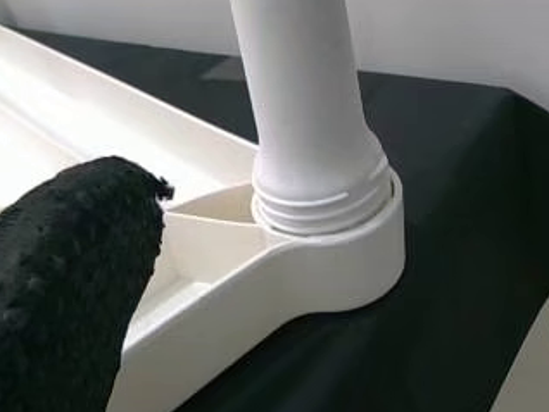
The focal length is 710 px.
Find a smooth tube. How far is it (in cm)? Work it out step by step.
Location: (323, 169)
Edge pixels: (240, 46), (349, 30)
Size in pixels = √((349 − 240)² + (46 − 30)²) = 110 px
True size ≈ 3.9 cm
Depth = focal length × true size ÷ size in pixels = 710 × 3.9 ÷ 110 = 25.2 cm
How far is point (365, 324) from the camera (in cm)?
26.4
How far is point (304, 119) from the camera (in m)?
0.252
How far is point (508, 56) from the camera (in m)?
0.427
